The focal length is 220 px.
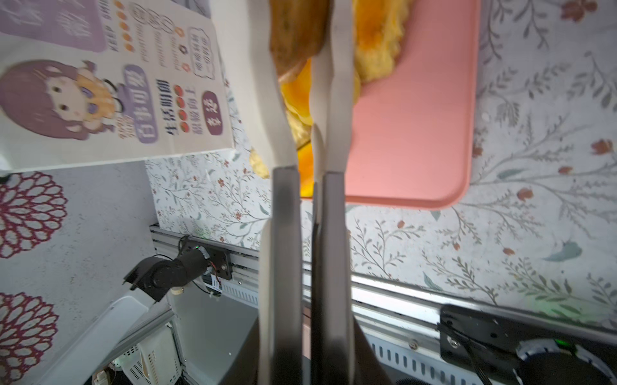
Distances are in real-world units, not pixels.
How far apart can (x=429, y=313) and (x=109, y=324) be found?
0.52 metres

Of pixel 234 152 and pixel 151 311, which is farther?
pixel 151 311

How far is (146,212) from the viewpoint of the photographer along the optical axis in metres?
0.71

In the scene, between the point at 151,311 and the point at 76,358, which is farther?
the point at 151,311

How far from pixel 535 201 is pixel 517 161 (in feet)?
0.12

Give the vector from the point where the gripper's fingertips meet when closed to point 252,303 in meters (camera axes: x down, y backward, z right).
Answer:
(0.191, -0.384, -0.120)

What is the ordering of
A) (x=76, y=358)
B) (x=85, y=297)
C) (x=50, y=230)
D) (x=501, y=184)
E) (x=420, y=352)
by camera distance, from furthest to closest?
(x=85, y=297), (x=50, y=230), (x=76, y=358), (x=420, y=352), (x=501, y=184)

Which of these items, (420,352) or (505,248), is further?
(420,352)

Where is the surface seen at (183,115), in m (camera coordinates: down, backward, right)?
(-0.104, -0.331, -0.189)

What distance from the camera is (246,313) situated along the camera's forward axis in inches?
19.57

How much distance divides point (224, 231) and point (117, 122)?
11.15 inches

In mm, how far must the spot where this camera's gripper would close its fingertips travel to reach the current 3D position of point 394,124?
222

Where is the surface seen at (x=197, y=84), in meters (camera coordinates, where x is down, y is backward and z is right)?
(-0.158, -0.353, -0.179)

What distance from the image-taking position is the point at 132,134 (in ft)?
0.90

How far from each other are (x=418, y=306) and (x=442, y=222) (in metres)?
0.11

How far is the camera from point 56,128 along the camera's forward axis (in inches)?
8.65

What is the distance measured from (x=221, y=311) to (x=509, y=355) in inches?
22.30

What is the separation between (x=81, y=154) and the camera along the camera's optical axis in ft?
0.78

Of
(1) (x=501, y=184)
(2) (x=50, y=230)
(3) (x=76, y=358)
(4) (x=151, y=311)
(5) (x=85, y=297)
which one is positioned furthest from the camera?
(4) (x=151, y=311)

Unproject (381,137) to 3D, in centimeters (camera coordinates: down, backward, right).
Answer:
(-5.7, -26.2, 9.1)

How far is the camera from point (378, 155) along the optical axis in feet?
0.88

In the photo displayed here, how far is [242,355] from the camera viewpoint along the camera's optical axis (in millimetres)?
63

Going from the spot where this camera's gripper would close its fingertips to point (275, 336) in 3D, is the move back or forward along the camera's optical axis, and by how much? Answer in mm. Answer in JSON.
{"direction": "back", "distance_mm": 38}

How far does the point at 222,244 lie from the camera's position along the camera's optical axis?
0.50 meters

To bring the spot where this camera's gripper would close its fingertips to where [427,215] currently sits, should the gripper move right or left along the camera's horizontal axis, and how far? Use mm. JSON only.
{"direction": "right", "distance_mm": 144}

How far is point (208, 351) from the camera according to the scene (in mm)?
659

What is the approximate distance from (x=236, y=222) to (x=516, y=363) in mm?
447
